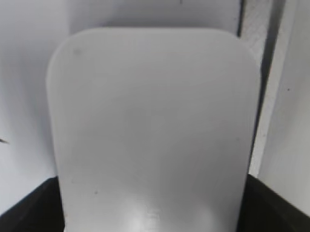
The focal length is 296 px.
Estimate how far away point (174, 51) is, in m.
0.085
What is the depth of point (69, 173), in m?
0.101
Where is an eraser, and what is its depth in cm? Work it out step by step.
Location: (150, 139)
Endpoints: (56, 158), (249, 158)
Span in the image = 249 - 56 = 193 px
True span ~ 6.4 cm
Depth = focal length * true span / span in the image = 296 * 6.4 / 193 = 9.8 cm
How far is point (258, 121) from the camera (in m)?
0.134
